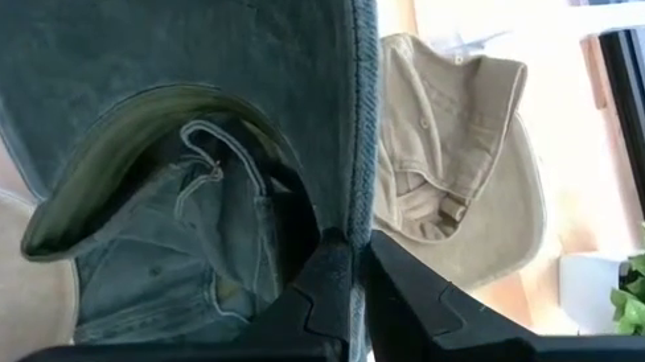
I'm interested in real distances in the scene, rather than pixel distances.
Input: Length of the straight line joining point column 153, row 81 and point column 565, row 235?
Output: 36.8 cm
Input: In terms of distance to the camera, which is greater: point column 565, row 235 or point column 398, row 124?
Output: Point column 565, row 235
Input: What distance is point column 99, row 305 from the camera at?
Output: 30.1 cm
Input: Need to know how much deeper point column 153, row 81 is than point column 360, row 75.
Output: 8.0 cm
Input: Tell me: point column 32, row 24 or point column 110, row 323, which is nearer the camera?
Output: Point column 32, row 24
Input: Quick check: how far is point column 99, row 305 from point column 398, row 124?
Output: 25.6 cm
